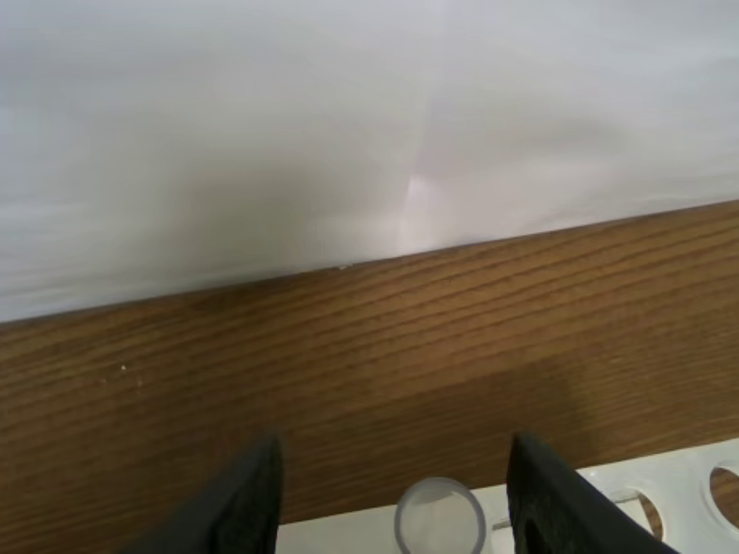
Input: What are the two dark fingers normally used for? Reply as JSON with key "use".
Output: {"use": "gripping objects"}
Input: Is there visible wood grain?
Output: Yes
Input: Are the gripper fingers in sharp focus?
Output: No, they're blurry
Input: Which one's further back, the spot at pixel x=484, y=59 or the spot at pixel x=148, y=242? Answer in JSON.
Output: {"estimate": "spot at pixel x=148, y=242"}
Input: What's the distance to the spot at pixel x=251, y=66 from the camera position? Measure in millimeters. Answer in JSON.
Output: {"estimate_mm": 171}
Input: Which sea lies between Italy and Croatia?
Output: The Adriatic Sea
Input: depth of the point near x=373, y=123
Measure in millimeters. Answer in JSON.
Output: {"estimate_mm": 203}
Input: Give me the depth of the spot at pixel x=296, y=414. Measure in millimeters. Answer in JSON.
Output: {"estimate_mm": 233}
